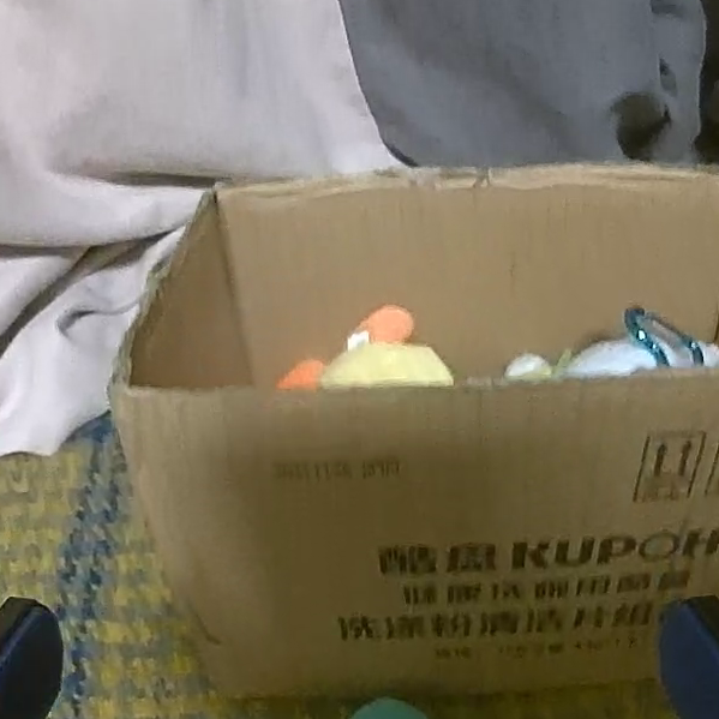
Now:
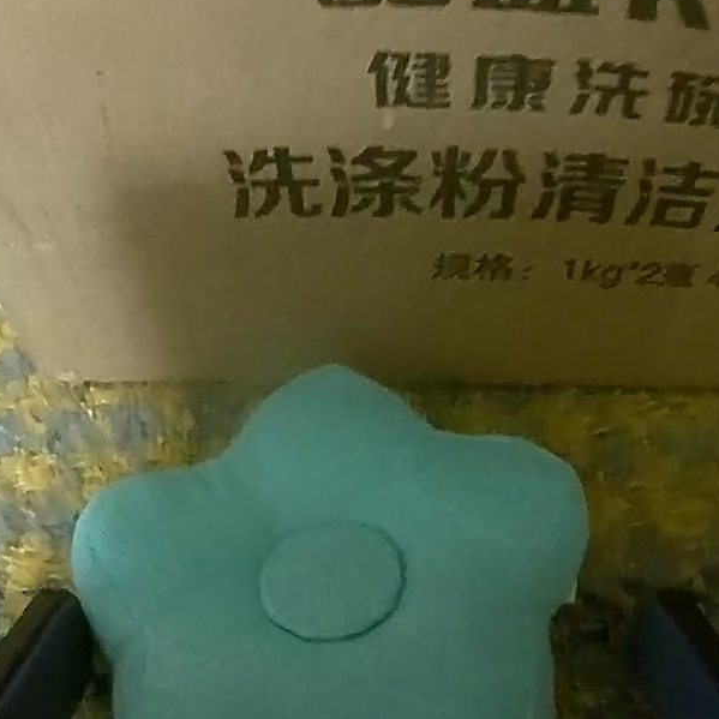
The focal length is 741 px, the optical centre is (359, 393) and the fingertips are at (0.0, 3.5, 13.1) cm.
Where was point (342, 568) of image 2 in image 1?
out of view
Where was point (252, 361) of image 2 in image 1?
[341, 688]
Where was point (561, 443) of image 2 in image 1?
out of view
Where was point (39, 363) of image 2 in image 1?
[218, 686]
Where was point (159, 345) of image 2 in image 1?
[292, 682]
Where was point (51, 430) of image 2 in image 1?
out of view
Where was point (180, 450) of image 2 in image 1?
out of view
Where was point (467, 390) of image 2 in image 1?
[455, 700]
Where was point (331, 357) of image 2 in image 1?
[385, 689]
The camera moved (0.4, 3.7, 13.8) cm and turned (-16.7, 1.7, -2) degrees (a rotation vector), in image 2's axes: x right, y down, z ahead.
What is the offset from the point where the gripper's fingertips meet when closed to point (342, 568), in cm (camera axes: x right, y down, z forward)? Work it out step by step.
In image 1: out of view, so can't triangulate
Depth ~ 10.3 cm
Right of the camera = (x - centre x) * depth / focal length = (342 - 359) * 10.3 / 741 = -0.2 cm
Down from the camera = (y - centre y) * depth / focal length = (568 - 393) * 10.3 / 741 = 2.4 cm
From the fingertips = (right, down, depth) - fingertips = (-0.2, 2.4, 10.3) - (0.0, 3.5, 13.1) = (-0.2, -1.1, -2.8) cm
Between the fingers? maybe
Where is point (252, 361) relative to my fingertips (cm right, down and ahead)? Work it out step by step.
In image 1: (341, 688)
Lens distortion: too large to triangulate
Depth ~ 14.3 cm
Right of the camera = (x - centre x) * depth / focal length = (252 - 359) * 14.3 / 741 = -2.1 cm
Down from the camera = (y - centre y) * depth / focal length = (361 - 393) * 14.3 / 741 = -0.6 cm
From the fingertips = (right, down, depth) - fingertips = (-2.1, -0.6, 14.3) - (0.0, 3.5, 13.1) = (-2.1, -4.1, 1.2) cm
Between the fingers? no
